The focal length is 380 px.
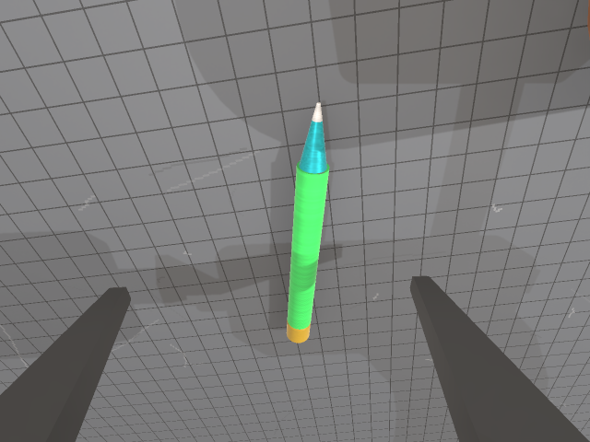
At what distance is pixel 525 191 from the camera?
127 mm

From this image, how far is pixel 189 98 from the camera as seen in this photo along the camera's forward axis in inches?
4.17

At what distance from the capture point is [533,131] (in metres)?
0.114

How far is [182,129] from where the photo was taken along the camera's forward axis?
11.1 cm

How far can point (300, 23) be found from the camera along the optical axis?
9.5 centimetres

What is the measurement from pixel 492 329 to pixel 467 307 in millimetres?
22

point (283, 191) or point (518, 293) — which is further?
point (518, 293)

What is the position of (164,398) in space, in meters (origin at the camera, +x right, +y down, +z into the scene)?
(-0.071, 0.096, 0.205)

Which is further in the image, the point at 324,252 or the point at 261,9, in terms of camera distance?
the point at 324,252

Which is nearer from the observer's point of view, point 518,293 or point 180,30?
point 180,30

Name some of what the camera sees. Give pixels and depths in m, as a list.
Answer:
- pen (307, 229): 0.123 m

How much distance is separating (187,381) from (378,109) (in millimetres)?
164

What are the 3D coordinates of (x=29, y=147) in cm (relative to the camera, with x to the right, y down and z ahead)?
(-8.0, -2.2, 11.4)

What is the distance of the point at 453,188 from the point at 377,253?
0.118 feet

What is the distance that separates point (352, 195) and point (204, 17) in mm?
68

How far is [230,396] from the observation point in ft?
0.672

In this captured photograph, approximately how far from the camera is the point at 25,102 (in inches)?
4.16

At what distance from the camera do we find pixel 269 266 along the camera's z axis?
0.479 feet
